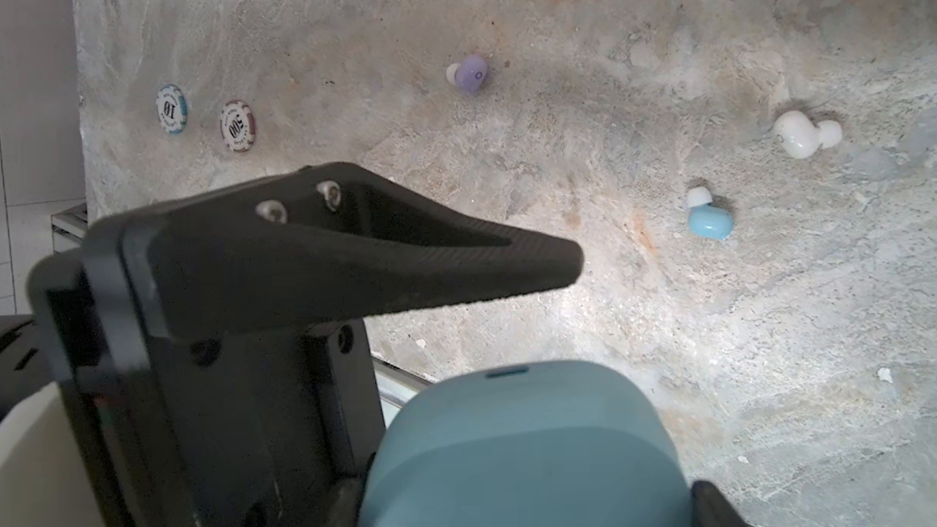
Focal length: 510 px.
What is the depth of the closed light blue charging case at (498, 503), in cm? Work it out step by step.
Real size ≈ 5.5 cm
Edge pixels: (358, 523), (683, 477)
Apparent size = sqrt((683 - 358)^2 + (523 - 477)^2) = 328 px
Distance from the camera = focal length * real size / apparent size = 510 * 5.5 / 328 = 8.6 cm
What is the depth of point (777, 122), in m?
0.240
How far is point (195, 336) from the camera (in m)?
0.094
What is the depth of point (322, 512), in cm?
8.5
